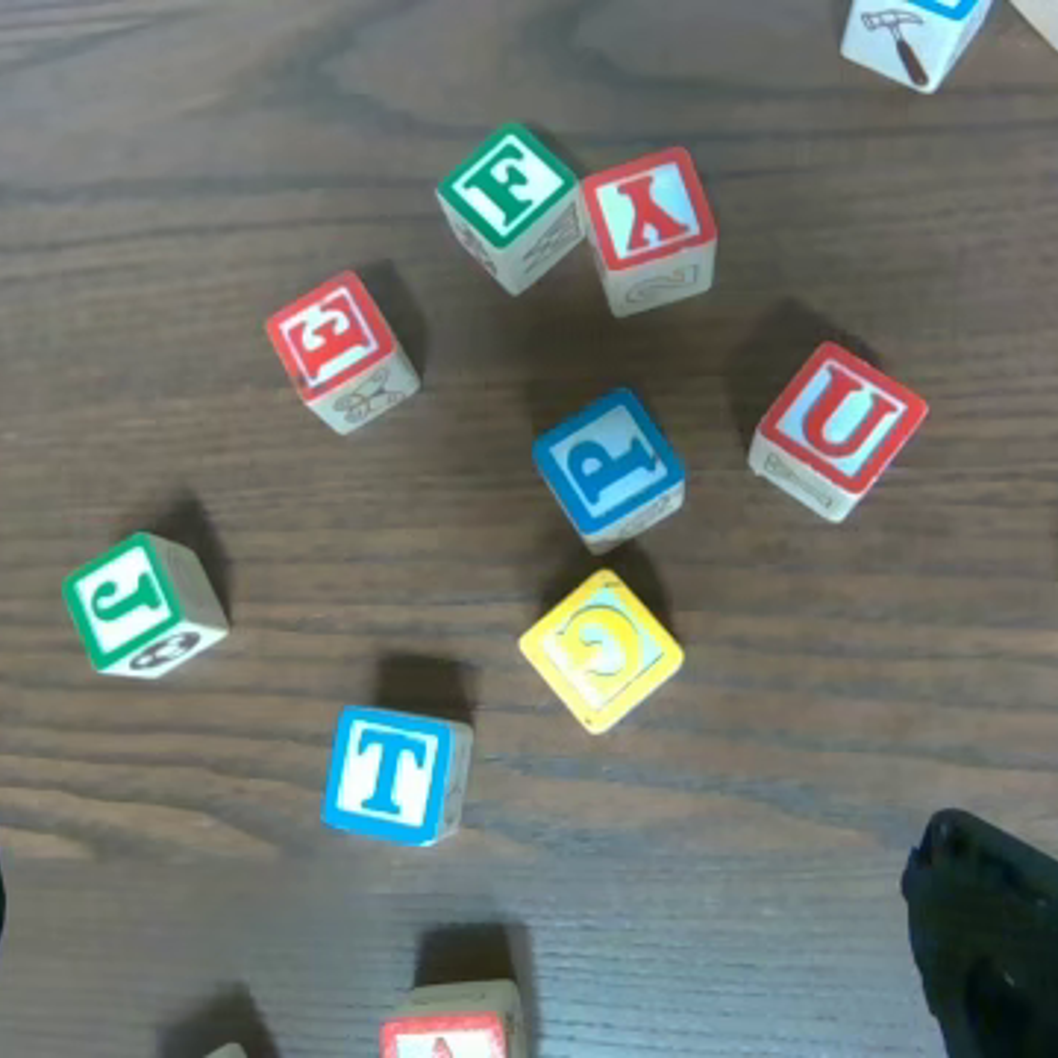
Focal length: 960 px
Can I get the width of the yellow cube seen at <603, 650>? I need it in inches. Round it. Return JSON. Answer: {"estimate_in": 1}
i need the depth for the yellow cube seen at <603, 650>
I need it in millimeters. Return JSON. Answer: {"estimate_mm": 233}
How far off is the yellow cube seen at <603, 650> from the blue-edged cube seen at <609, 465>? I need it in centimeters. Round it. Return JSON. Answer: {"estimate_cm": 5}
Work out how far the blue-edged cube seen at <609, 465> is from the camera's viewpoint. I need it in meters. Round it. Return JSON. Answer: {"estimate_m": 0.24}
